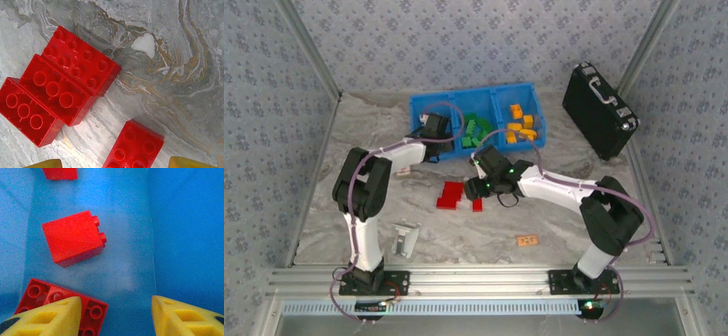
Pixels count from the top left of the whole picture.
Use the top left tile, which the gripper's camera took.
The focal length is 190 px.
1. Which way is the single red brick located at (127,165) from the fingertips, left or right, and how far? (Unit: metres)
0.010 meters to the right
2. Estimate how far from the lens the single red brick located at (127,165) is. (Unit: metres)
0.141 meters
